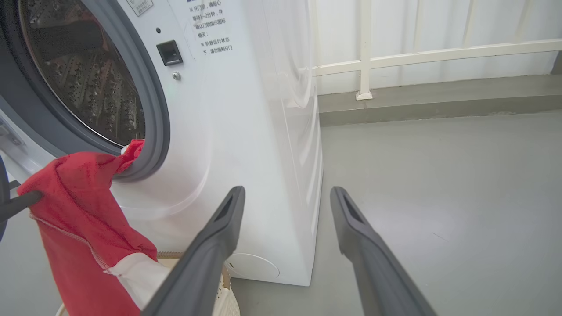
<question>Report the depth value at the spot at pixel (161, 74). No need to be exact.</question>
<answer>The camera is 22 cm from the spot at pixel (161, 74).</answer>
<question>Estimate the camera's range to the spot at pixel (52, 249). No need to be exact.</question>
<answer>Looks like 23 cm.</answer>
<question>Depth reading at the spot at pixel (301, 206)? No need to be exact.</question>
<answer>34 cm.</answer>
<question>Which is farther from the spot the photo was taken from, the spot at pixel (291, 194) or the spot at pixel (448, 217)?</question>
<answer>The spot at pixel (448, 217), I'd say.</answer>
